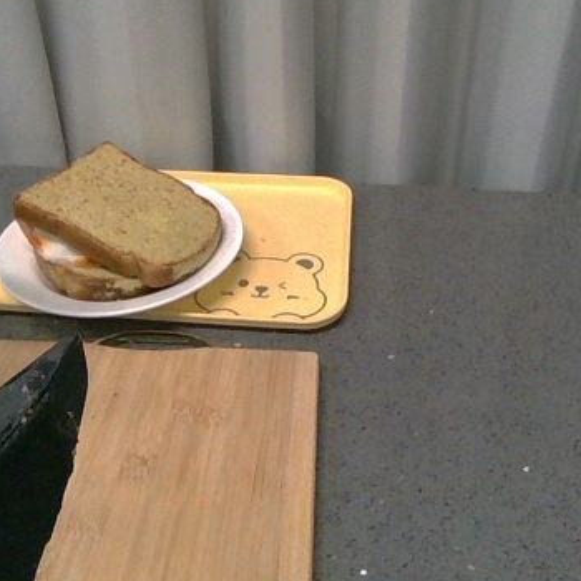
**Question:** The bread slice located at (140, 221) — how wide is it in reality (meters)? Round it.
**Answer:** About 0.14 meters.

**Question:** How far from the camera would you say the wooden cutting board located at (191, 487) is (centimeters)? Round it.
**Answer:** I'd say 37 centimeters.

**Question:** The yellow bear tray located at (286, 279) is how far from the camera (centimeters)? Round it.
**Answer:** I'd estimate 56 centimeters.

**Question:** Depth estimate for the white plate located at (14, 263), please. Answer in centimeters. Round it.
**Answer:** About 54 centimeters from the camera.

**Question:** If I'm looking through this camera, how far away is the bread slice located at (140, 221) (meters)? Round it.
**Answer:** Close to 0.52 meters.

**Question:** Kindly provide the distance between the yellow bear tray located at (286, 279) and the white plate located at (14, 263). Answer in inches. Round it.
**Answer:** Close to 9 inches.

